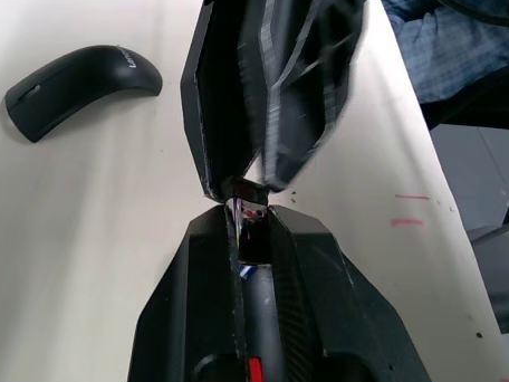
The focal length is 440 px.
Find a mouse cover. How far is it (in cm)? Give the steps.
Location: (79, 87)
Edge pixels: (7, 115), (147, 61)
Span in pixels = sqrt((147 - 7)**2 + (115 - 61)**2) = 150 px
Physical span ~ 10.5 cm
Depth = focal length * physical span / span in pixels = 440 * 10.5 / 150 = 30.8 cm
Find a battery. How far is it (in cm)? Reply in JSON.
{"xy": [243, 231], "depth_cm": 9.1}
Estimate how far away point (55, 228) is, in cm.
25.4
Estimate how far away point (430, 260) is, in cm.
25.1
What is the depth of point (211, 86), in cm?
10.5
